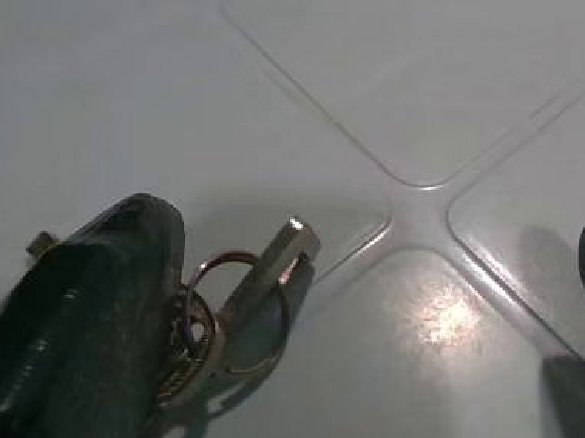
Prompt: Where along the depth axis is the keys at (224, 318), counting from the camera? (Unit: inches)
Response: 4.3 inches.

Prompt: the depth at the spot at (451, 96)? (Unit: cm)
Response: 16.1 centimetres.

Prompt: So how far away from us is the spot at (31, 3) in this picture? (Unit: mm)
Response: 203 millimetres.

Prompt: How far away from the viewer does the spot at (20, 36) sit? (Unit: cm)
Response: 19.0 centimetres.

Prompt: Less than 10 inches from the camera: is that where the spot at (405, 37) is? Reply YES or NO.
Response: YES.

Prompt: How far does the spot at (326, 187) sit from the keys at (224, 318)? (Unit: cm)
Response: 4.4 centimetres.

